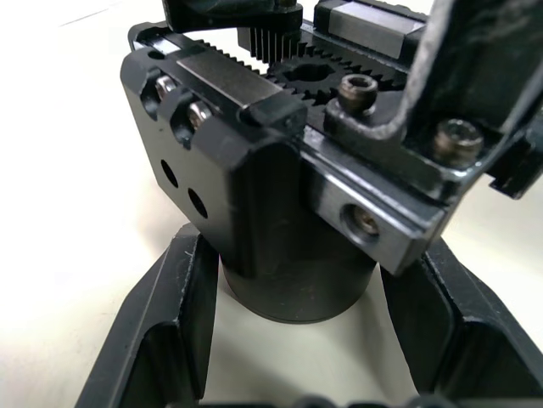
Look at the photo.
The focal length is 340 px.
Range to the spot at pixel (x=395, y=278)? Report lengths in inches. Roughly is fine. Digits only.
3
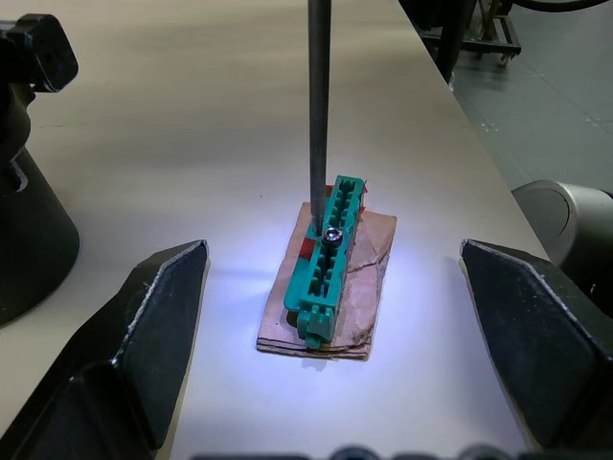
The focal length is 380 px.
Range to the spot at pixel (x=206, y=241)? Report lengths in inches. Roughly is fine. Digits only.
4
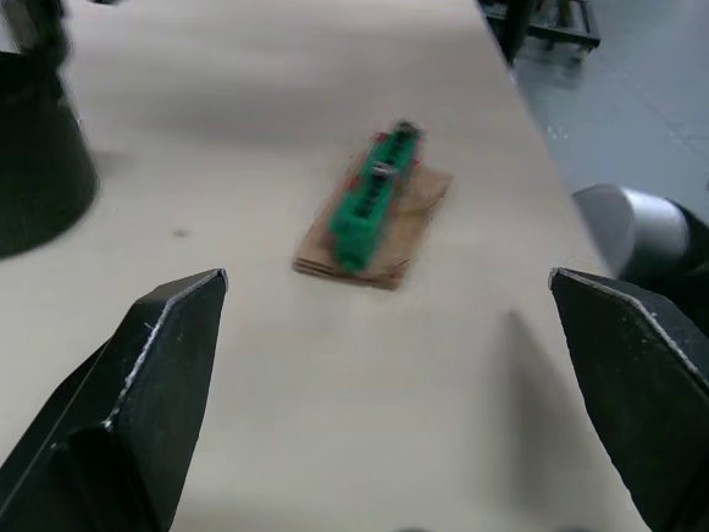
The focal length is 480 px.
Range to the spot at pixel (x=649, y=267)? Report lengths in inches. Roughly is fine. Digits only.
11
